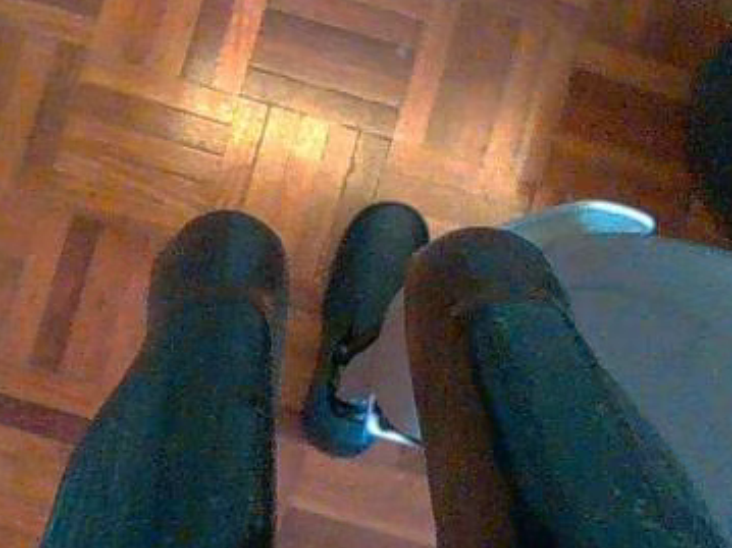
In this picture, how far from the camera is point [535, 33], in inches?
Depth: 25.6 inches.

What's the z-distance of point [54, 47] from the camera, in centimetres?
Looks like 60.1 centimetres.

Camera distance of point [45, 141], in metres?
About 0.604 metres from the camera.

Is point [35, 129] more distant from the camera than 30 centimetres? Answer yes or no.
yes

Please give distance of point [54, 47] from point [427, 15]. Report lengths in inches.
Just about 11.5 inches.

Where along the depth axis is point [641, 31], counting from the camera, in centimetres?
About 65.9 centimetres from the camera.

